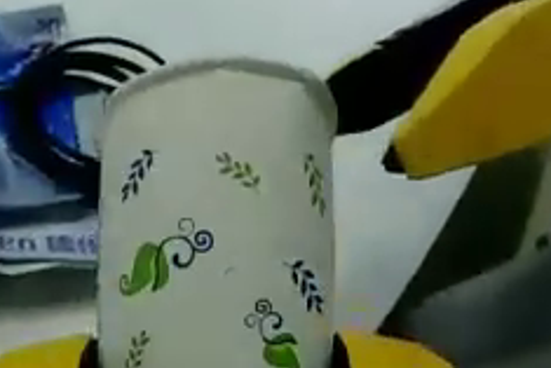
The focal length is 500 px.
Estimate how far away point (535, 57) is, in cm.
8.4
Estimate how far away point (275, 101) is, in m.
0.11
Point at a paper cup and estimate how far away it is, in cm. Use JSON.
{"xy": [214, 240], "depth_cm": 9.4}
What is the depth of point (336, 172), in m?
0.30
